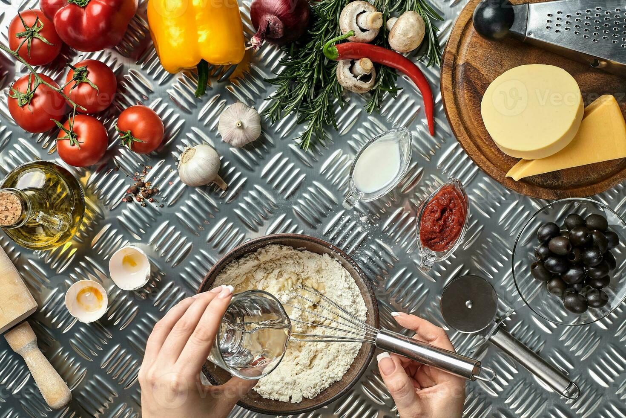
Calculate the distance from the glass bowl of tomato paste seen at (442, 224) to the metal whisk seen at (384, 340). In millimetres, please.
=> Estimated: 154 millimetres.
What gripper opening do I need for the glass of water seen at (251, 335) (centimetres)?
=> It's about 8.8 centimetres across.
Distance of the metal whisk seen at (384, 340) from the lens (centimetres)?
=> Approximately 60.2 centimetres.
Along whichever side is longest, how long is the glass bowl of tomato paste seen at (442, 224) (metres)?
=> 0.112 metres, roughly.
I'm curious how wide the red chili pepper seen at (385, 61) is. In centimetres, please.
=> Somewhere near 1.9 centimetres.
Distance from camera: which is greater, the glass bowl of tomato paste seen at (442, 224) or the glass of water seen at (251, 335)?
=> the glass bowl of tomato paste
